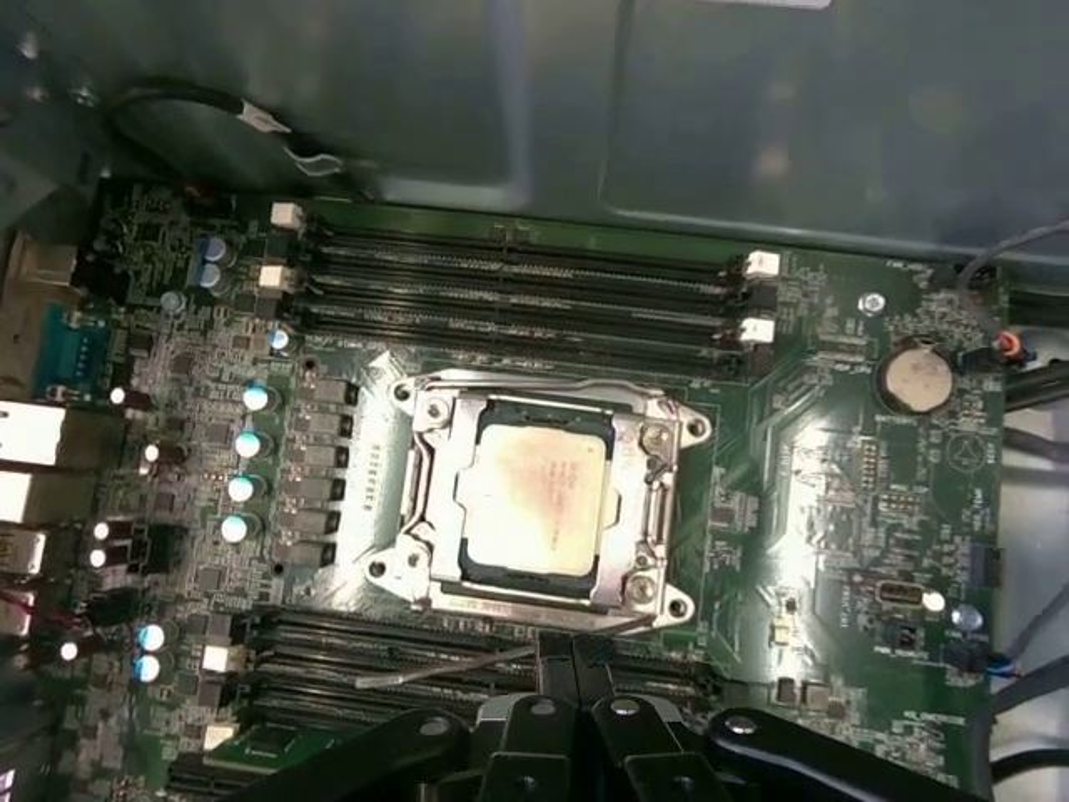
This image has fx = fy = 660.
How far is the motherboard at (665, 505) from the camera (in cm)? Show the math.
Actual size ≈ 29.2 cm
Edges: (96, 491), (996, 514)
Size in pixels = √((996 − 96)² + (514 − 491)²) = 900 px
Depth = focal length × actual size / size in pixels = 660 × 29.2 / 900 = 21.4 cm
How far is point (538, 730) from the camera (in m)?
0.10
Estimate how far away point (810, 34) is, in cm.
12.4
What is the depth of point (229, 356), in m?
0.22
